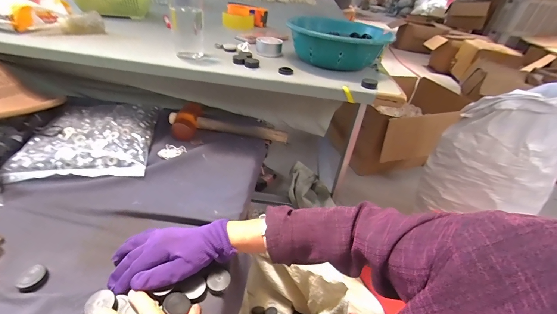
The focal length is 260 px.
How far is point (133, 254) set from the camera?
34.9 centimetres

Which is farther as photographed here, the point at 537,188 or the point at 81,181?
the point at 537,188

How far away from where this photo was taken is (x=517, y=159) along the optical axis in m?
0.712

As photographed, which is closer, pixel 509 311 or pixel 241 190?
pixel 509 311

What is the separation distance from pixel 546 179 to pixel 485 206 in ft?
0.545

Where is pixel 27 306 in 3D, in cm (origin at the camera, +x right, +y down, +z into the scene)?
(-31.8, 19.0, 32.5)

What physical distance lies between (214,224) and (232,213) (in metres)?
0.102

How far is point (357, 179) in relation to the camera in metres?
1.321

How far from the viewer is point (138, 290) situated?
321 millimetres

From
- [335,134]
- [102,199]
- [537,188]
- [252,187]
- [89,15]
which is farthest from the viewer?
[335,134]

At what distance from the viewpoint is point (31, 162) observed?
0.498 meters

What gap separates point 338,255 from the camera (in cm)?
35.0

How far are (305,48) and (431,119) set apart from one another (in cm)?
86.4

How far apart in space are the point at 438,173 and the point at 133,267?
0.941 metres

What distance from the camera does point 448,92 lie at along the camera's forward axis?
1.584m

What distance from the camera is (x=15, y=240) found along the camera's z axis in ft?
1.278

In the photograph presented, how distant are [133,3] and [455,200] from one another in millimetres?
1234

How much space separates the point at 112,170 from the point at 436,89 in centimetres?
175.9

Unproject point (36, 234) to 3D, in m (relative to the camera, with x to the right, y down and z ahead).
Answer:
(-0.379, 0.121, 0.401)

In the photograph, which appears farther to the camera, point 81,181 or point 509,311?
point 81,181

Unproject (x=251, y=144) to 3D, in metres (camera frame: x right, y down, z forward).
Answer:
(-0.070, -0.032, 0.663)

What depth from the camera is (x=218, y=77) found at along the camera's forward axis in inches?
21.30

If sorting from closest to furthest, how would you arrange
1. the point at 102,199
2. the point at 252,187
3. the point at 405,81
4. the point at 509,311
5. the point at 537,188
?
the point at 509,311 → the point at 102,199 → the point at 252,187 → the point at 537,188 → the point at 405,81
